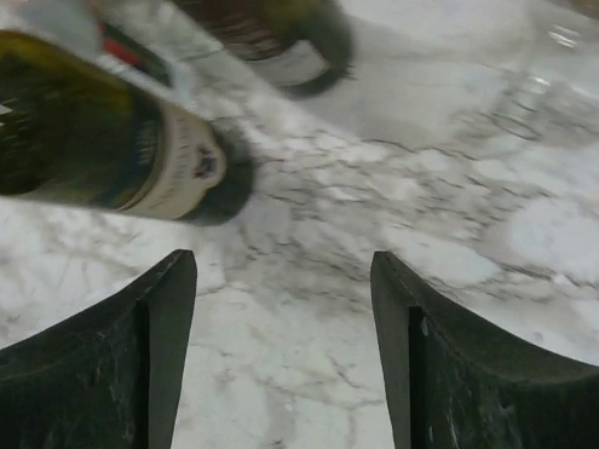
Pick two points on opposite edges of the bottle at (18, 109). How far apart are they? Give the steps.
Actual size ≈ 6.8 cm
Endpoints: (5, 196), (29, 36)
Size in the image = √((29 - 5)² + (196 - 36)²) = 162 px
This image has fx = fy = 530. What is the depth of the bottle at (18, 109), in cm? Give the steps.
Depth = focal length · actual size / size in the image = 530 · 6.8 / 162 = 22.2 cm
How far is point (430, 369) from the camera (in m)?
0.08
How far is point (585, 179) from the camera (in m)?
0.32
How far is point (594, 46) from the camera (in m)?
0.32
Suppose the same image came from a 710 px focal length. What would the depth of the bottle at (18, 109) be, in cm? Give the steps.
Depth = focal length · actual size / size in the image = 710 · 6.8 / 162 = 29.8 cm
